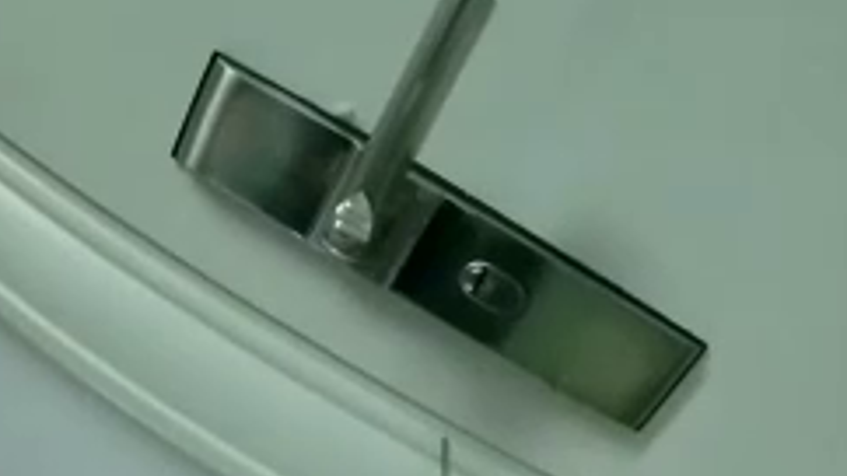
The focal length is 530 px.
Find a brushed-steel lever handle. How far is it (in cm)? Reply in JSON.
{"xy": [355, 215], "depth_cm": 23.0}
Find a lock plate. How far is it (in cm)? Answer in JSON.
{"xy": [449, 253], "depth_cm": 28.4}
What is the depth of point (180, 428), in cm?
32.1
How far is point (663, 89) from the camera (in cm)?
25.7
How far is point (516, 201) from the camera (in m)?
0.282
